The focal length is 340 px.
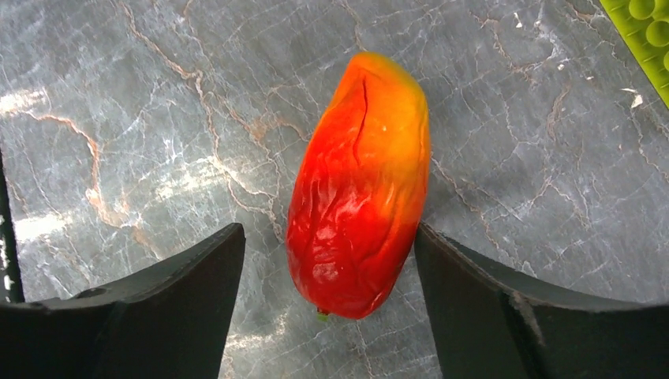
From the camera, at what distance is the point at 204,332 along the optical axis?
101 mm

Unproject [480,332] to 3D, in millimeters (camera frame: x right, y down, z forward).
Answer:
(36, 35, 84)

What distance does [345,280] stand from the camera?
126 millimetres

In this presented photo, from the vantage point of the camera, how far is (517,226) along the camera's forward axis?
0.170 m

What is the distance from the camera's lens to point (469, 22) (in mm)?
183

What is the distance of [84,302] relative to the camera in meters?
0.064

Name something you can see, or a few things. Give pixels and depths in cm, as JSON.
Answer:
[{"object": "grey marbled table", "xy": [118, 118], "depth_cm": 18.0}]

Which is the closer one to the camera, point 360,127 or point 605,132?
point 360,127

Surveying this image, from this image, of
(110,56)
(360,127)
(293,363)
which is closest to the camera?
(360,127)

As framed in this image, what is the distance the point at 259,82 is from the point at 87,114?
94mm

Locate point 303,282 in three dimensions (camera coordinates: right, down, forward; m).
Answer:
(-0.011, 0.035, 0.129)

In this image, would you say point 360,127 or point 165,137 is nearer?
point 360,127

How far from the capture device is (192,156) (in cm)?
17.7

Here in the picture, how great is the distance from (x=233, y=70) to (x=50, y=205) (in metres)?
0.118

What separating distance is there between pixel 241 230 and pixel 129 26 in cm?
13.9

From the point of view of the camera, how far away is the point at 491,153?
0.572 feet

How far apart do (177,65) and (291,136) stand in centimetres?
7.5

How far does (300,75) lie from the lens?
0.182 meters
